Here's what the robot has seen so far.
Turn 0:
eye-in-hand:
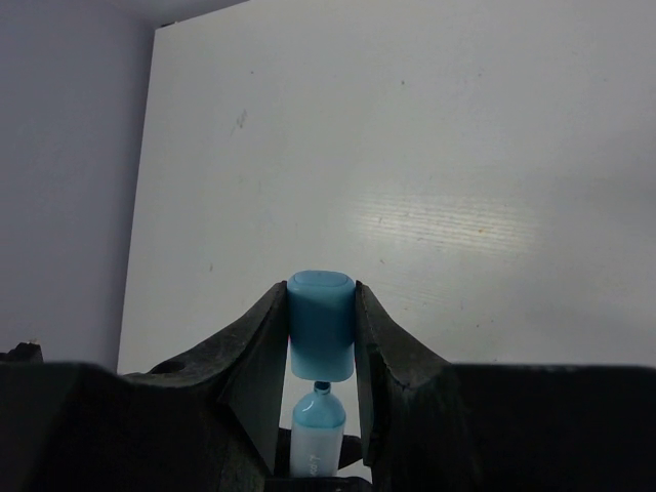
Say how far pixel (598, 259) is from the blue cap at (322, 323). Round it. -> 29 cm.
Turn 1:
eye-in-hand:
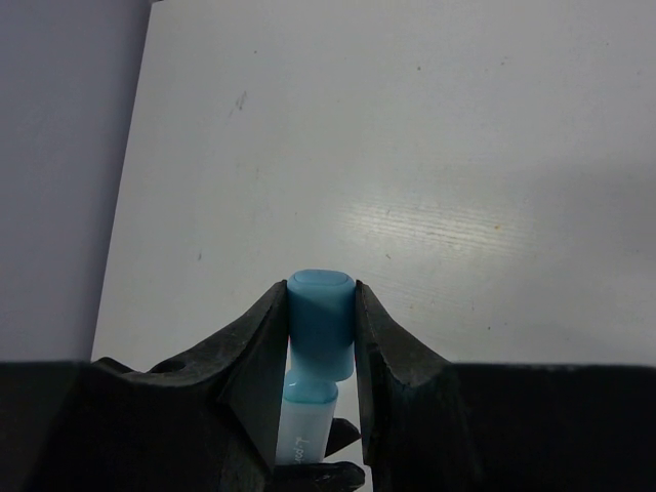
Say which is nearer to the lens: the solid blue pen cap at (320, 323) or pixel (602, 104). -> The solid blue pen cap at (320, 323).
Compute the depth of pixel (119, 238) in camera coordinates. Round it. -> 65 cm.
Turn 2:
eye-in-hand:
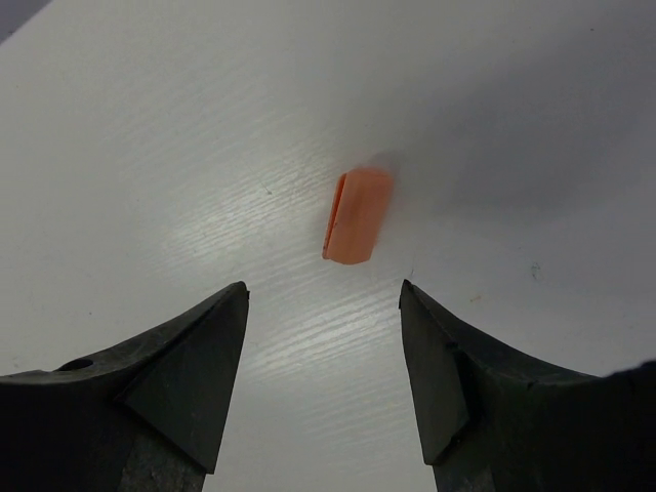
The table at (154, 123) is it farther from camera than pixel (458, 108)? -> Yes.
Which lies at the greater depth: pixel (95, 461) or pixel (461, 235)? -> Pixel (461, 235).
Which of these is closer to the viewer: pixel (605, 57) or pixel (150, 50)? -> Pixel (605, 57).
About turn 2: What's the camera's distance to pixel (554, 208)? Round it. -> 17 cm.
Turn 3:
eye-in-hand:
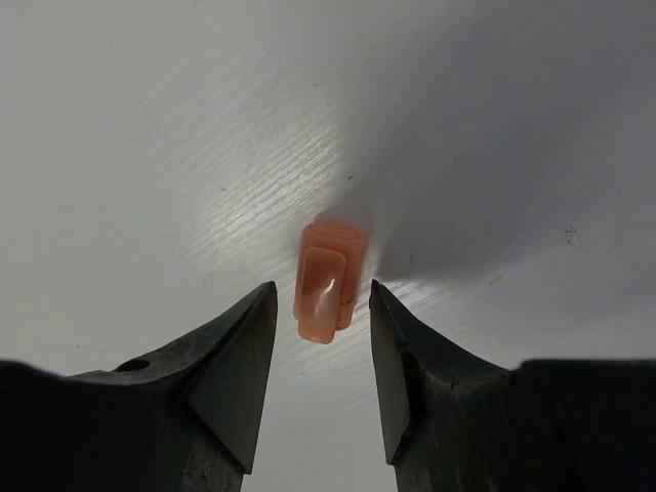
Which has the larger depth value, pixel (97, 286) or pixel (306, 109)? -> Pixel (97, 286).
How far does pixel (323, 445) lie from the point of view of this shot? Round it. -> 21 cm.
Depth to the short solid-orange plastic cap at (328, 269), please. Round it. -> 14 cm.
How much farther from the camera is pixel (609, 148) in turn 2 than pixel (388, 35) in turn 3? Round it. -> 4 cm.
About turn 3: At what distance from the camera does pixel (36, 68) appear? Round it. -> 15 cm.
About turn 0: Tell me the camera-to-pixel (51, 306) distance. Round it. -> 64 cm.
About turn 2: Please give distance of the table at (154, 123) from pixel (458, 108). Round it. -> 14 cm.
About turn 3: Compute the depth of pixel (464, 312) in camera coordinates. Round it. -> 15 cm.
